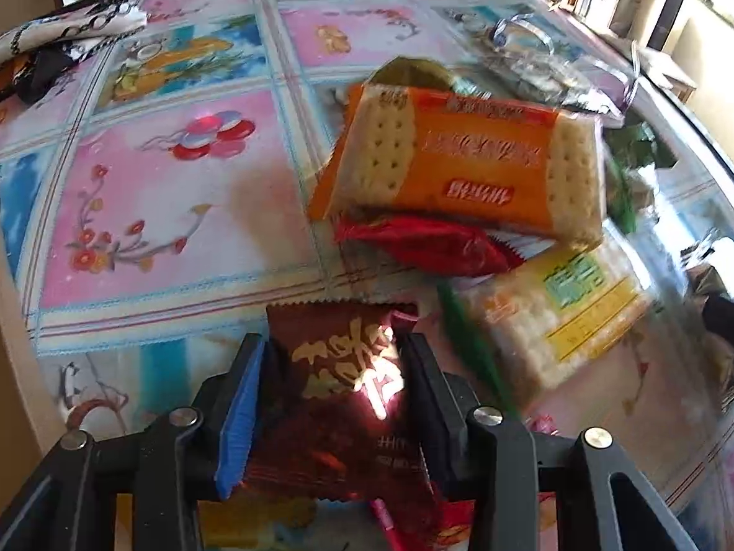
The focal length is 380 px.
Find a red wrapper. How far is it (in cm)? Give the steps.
Position in the image: (419, 245)
Edge pixels: (425, 272), (433, 218)
Size in the image = √((433 - 425)² + (272 - 218)²) = 55 px
Actual size ≈ 2.0 cm
Distance = focal length · actual size / size in the image = 380 · 2.0 / 55 = 13.8 cm
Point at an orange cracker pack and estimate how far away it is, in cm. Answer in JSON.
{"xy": [462, 161], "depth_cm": 13.9}
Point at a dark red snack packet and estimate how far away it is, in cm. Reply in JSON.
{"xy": [338, 403], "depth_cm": 9.5}
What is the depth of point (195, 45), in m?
0.261
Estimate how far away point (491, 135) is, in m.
0.139
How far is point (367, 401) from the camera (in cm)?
9.4
